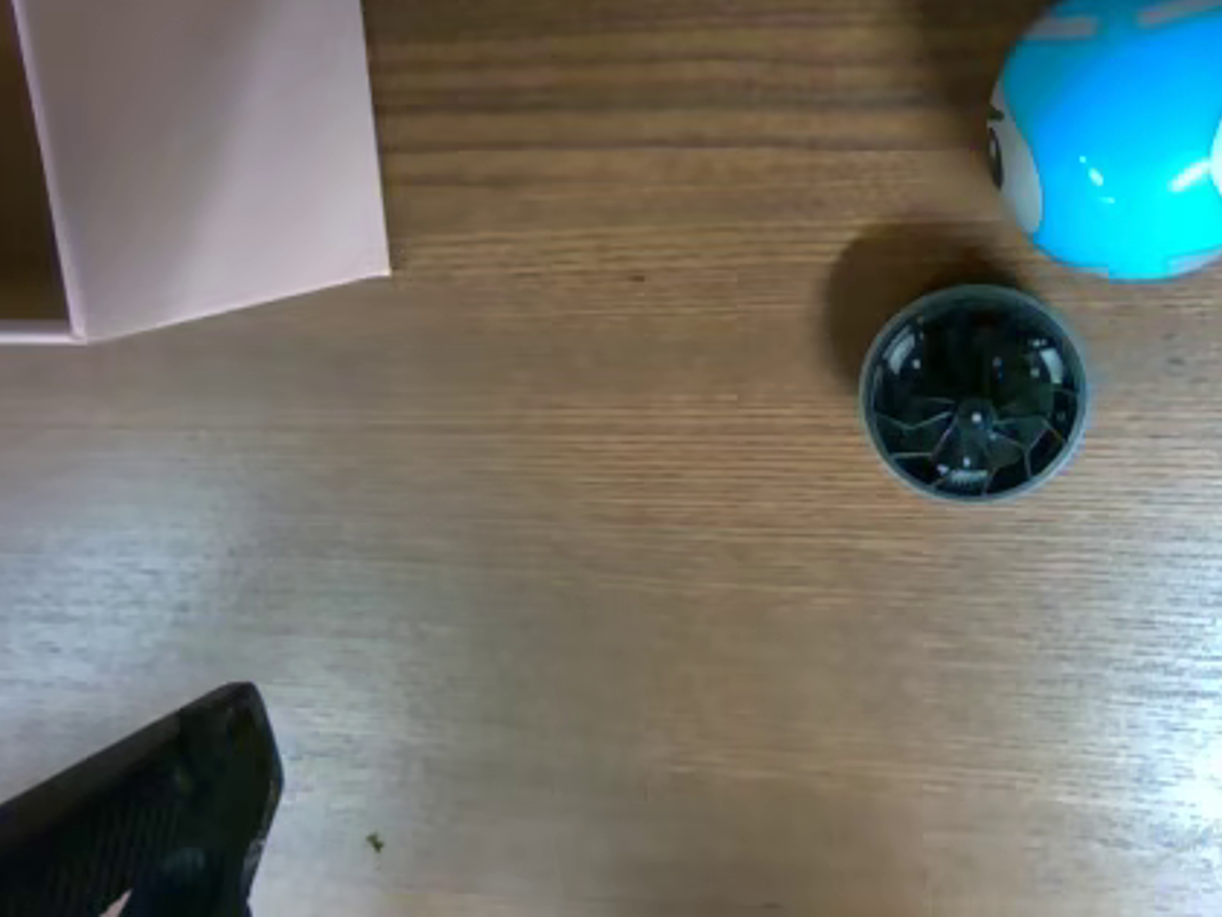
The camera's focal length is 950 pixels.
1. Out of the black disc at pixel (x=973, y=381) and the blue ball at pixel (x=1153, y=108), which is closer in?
The blue ball is the nearer one.
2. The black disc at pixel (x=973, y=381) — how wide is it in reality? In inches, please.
About 2.0 in across.
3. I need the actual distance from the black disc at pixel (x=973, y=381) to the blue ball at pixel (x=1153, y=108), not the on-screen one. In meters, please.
Estimated: 0.070 m.
